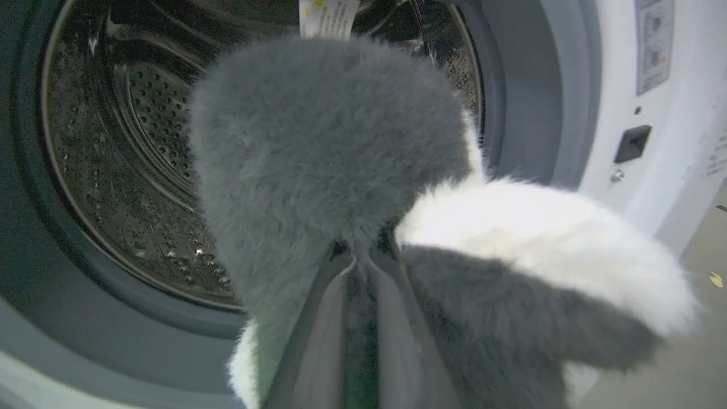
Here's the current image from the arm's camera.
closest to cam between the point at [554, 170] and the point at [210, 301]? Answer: The point at [554, 170]
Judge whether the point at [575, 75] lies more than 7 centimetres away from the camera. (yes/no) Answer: Yes
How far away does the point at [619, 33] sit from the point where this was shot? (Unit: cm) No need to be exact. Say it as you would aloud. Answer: Twelve centimetres
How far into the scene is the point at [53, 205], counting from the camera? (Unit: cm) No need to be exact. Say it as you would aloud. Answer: Sixteen centimetres
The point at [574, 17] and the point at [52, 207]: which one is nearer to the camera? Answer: The point at [574, 17]
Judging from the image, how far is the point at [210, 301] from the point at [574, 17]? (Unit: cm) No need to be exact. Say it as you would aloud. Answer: Thirty centimetres
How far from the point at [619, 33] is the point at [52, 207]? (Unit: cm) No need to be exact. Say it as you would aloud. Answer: Thirty-one centimetres
